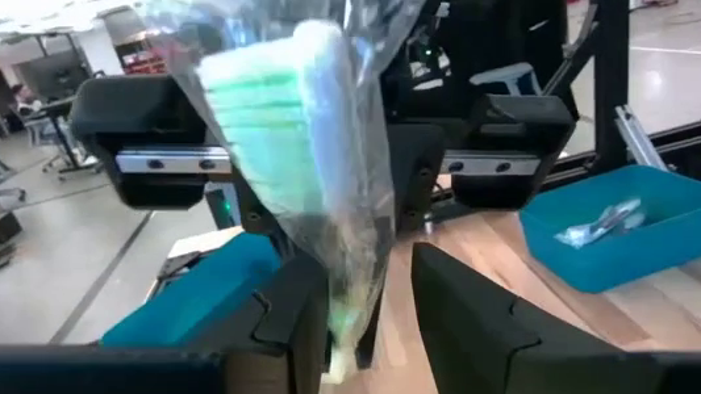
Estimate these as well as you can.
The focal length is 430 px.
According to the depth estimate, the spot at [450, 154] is 0.183 m from the camera.
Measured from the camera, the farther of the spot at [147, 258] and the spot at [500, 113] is the spot at [147, 258].
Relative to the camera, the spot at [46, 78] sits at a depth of 4.617 m.
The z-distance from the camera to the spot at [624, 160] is 0.657 m.
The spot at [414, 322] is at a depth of 0.486 m.
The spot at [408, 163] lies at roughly 0.161 m from the camera.
